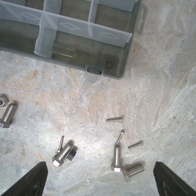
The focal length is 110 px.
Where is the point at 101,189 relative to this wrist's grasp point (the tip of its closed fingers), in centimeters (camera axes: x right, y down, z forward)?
(0.7, 15.6, 16.9)

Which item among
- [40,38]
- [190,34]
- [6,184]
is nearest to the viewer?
[40,38]

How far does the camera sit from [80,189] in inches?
10.34

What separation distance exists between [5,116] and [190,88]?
0.41 m

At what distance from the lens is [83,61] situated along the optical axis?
0.24 meters

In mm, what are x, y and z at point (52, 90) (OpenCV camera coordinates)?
(-103, -15, 251)

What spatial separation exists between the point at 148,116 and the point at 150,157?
3.66 inches

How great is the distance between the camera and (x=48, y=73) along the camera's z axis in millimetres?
250

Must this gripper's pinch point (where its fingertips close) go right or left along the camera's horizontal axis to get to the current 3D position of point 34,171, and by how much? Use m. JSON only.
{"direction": "left", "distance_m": 0.046}

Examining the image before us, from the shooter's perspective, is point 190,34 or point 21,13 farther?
point 190,34

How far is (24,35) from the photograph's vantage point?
24.5 cm

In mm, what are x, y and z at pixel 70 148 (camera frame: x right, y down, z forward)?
(-62, 108, 246)

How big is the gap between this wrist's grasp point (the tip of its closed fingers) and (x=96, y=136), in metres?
0.17

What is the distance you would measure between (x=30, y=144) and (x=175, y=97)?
352mm

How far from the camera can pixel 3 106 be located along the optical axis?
0.25 metres

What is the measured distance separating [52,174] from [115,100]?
0.754 ft

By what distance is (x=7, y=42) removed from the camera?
0.812 feet

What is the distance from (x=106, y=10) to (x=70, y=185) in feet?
1.25

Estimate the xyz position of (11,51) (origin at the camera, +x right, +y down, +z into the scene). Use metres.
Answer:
(-0.153, -0.077, 0.203)

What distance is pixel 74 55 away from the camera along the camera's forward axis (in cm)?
24.3

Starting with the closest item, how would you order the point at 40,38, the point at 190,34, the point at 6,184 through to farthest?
the point at 40,38, the point at 190,34, the point at 6,184

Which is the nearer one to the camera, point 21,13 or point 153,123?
point 21,13

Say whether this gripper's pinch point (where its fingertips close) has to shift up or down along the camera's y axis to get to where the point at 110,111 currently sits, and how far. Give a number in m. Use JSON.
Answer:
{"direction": "up", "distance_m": 0.026}

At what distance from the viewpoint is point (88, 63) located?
243 millimetres

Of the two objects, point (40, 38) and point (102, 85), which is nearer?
point (40, 38)

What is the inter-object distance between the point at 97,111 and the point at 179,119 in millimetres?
186

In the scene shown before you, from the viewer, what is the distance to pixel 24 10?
0.19 meters
